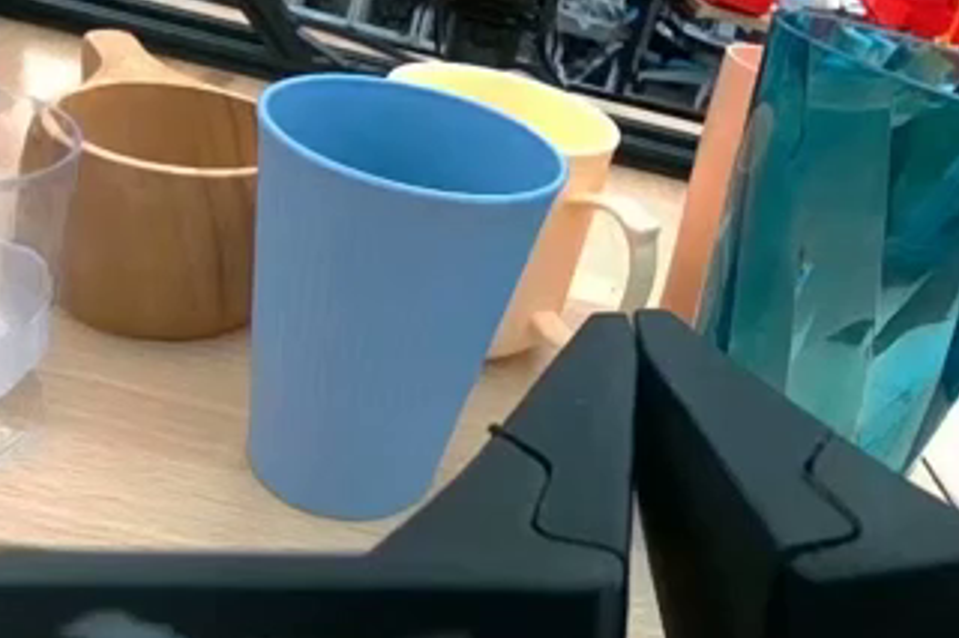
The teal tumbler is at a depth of twenty-two centimetres.
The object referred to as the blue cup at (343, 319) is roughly twelve centimetres long.
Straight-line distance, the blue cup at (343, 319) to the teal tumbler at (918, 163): fourteen centimetres.
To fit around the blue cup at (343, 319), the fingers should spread six centimetres.
